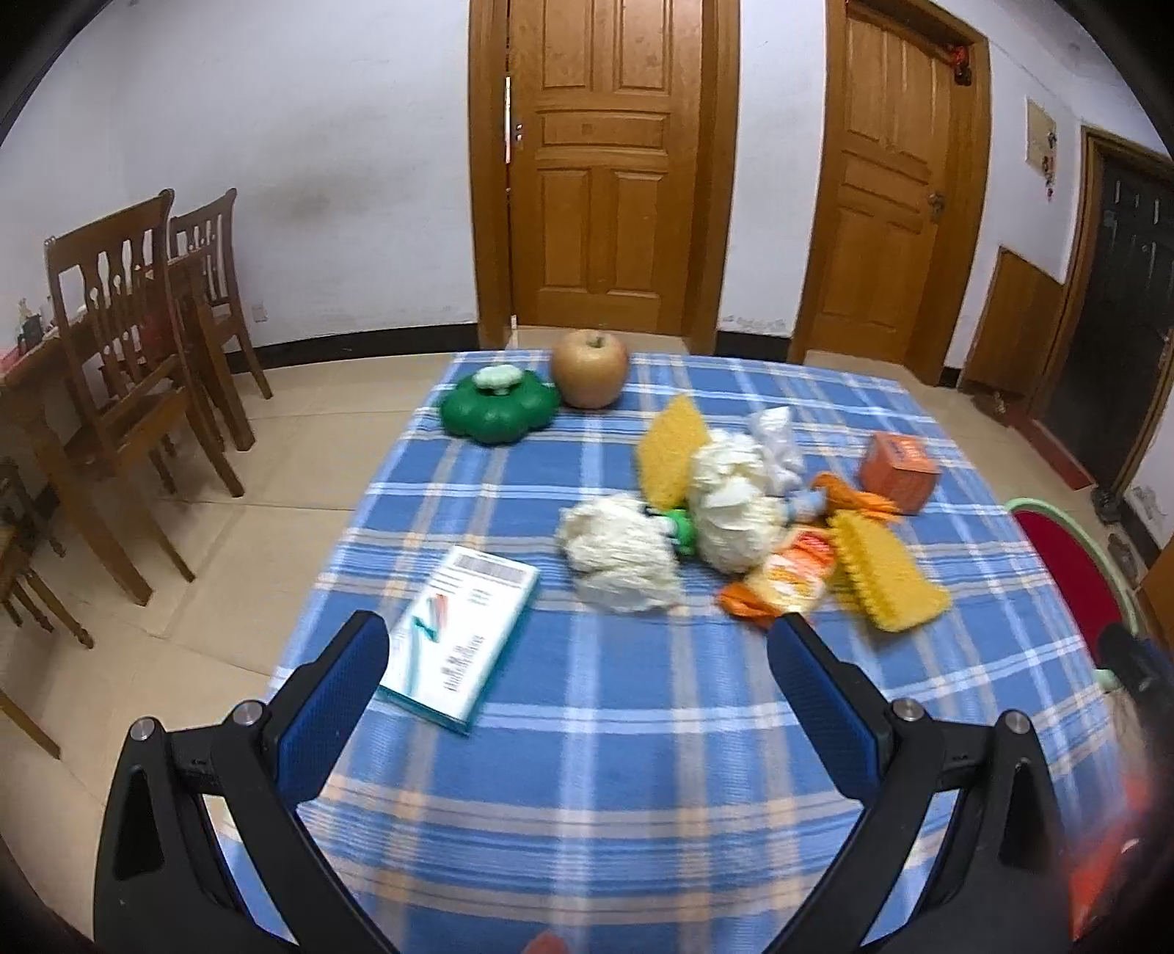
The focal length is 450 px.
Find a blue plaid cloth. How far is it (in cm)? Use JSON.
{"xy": [624, 734], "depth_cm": 17.2}
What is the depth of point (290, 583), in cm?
91.2
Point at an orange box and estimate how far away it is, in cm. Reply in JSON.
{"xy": [901, 470], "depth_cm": 25.9}
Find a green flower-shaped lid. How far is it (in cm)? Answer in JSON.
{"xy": [500, 404], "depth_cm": 33.6}
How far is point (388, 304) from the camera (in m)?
1.679
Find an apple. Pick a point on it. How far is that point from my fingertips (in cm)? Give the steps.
Where the fingertips would meet: at (580, 602), depth ≈ 13.1 cm
Apple: at (589, 368), depth ≈ 34.9 cm
Ahead = object depth - fingertip depth = 34.9 - 13.1 = 21.8 cm
Right of the fingertips ≈ 0.6 cm
Down from the fingertips ≈ -12.7 cm
Total distance = √(ahead² + right² + down²) = √(21.8² + 0.6² + (-12.7)²) = 25.2 cm
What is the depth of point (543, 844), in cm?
13.3
